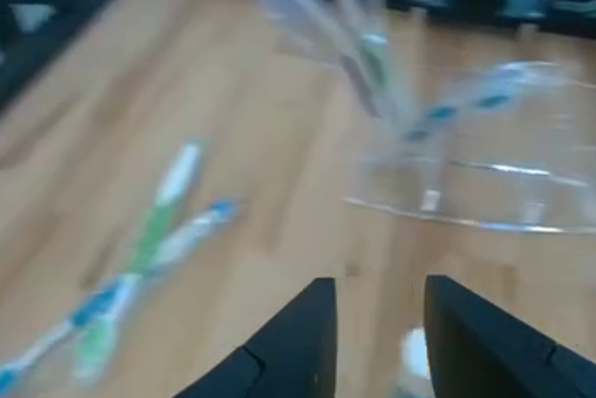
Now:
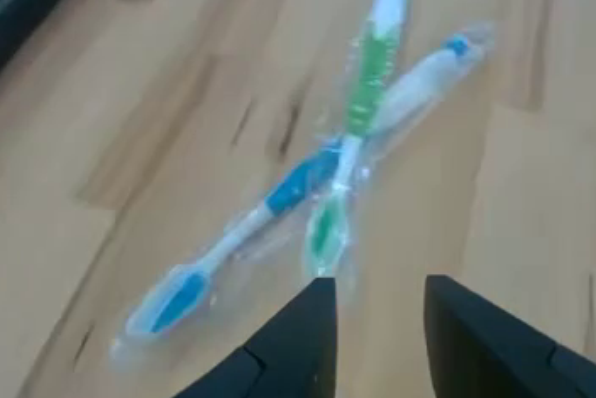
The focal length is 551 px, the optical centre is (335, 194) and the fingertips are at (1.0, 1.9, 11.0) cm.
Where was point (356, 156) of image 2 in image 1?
[132, 288]
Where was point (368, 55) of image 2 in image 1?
[152, 217]
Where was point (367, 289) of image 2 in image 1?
[126, 382]
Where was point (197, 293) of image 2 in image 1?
[7, 383]
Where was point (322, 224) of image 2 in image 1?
[92, 337]
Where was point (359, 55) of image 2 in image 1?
[147, 216]
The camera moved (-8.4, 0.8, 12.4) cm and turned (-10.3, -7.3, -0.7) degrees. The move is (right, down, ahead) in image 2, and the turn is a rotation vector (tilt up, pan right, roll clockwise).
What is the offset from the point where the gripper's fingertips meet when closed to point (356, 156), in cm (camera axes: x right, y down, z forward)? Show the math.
In image 1: (132, 288)
Lens distortion: small
Without the rotation = (132, 288) rotated by (10.3, 7.3, 0.7) degrees = (210, 184)
Disparity in x = 210 - 356 = -146 px
Pixels from centre = 210 - 335 = -125 px
Depth = (focal length · move right - pixels from centre · move ahead) / disparity = (551 · (-8.4) - (-125) · 12.4) / (-146) = (-4628.4 - (-1550)) / (-146) = -3078.4 / (-146) = 21.1 cm
Right of the camera = (x - centre x) · depth / focal length = (356 - 335) · 21.1 / 551 = 0.8 cm
Down from the camera = (y - centre y) · depth / focal length = (156 - 194) · 21.1 / 551 = -1.5 cm
Offset = (right, down, depth) - fingertips = (0.8, -1.5, 21.1) - (1.0, 1.9, 11.0) = (-0.2, -3.4, 10.1) cm
Between the fingers? no
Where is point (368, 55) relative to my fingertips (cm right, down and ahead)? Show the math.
In image 1: (152, 217)
Lens distortion: small
Without the rotation = (152, 217) rotated by (10.3, 7.3, 0.7) degrees = (226, 116)
Disparity in x = 226 - 368 = -142 px
Pixels from centre = 226 - 335 = -109 px
Depth = (focal length · move right - pixels from centre · move ahead) / disparity = (551 · (-8.4) - (-109) · 12.4) / (-142) = (-4628.4 - (-1351.6)) / (-142) = -3276.8 / (-142) = 23.1 cm
Right of the camera = (x - centre x) · depth / focal length = (368 - 335) · 23.1 / 551 = 1.4 cm
Down from the camera = (y - centre y) · depth / focal length = (55 - 194) · 23.1 / 551 = -5.8 cm
Offset = (right, down, depth) - fingertips = (1.4, -5.8, 23.1) - (1.0, 1.9, 11.0) = (0.4, -7.7, 12.1) cm
Between the fingers? no
